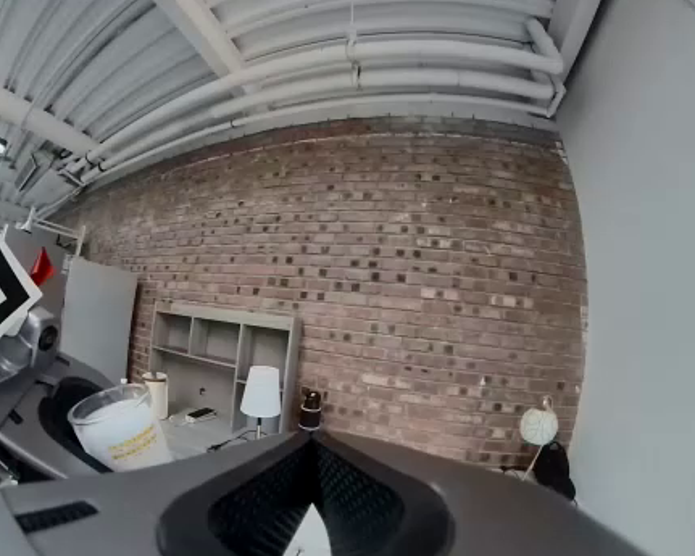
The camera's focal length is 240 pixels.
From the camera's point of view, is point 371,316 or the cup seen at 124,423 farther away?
Point 371,316
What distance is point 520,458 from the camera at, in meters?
0.819 meters
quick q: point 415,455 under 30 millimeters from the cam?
No
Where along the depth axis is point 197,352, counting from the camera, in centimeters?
109.8 centimeters
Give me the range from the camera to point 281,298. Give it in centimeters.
119.0 centimeters
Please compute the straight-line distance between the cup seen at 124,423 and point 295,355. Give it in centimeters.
102.0 centimeters
